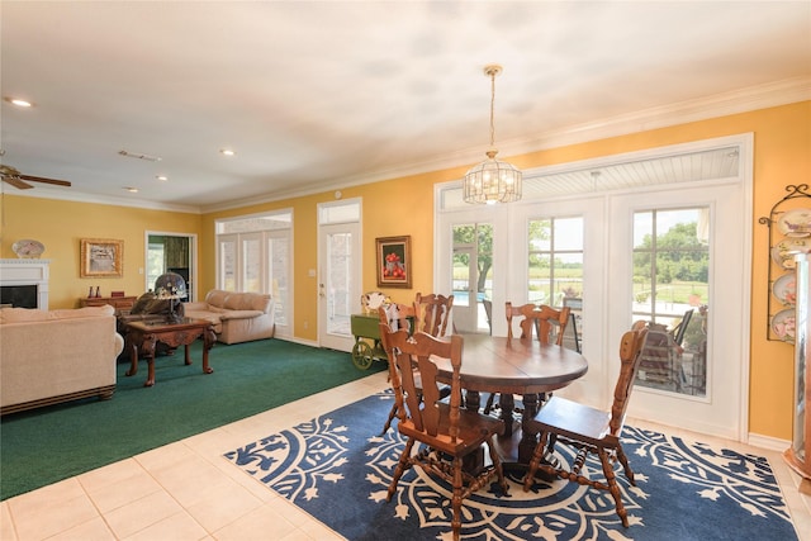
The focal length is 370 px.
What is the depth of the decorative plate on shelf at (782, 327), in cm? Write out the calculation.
Opposite edges: (784, 309), (783, 341)
Real span ≈ 22.4 cm
Span in pixels = sqrt((784 - 783)^2 + (341 - 309)^2) = 32 px
Depth = focal length * real span / span in pixels = 370 * 22.4 / 32 = 259.0 cm
